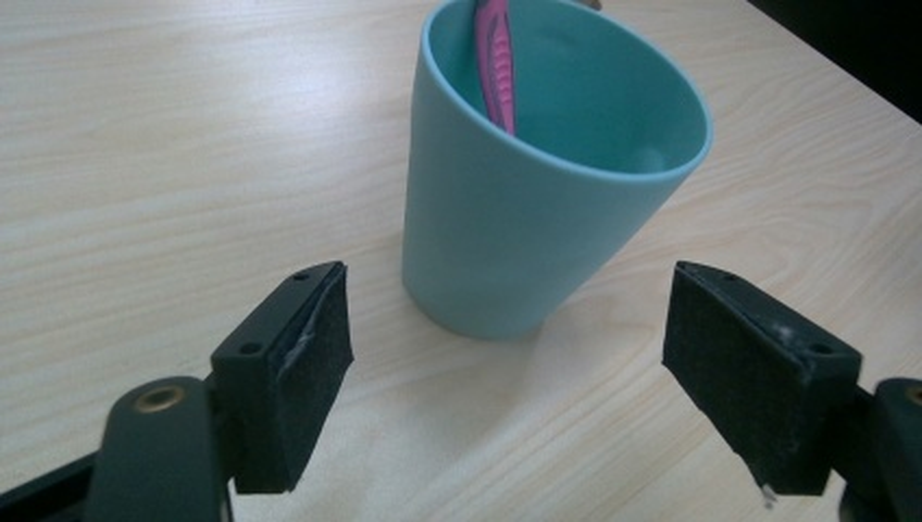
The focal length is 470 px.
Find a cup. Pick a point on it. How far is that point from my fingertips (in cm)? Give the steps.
Where the fingertips would meet: at (501, 292), depth ≈ 11.4 cm
Cup: at (533, 183), depth ≈ 11.1 cm
Forward = object depth - fingertip depth = 11.1 - 11.4 = -0.3 cm
Right of the fingertips ≈ 0.7 cm
Down from the fingertips ≈ -2.6 cm
Straight-line distance = √(forward² + right² + down²) = √((-0.3)² + 0.7² + (-2.6)²) = 2.7 cm
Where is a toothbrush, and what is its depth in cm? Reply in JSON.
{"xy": [494, 57], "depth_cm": 14.9}
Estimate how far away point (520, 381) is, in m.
0.185
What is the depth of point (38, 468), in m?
0.132
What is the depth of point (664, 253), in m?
0.247
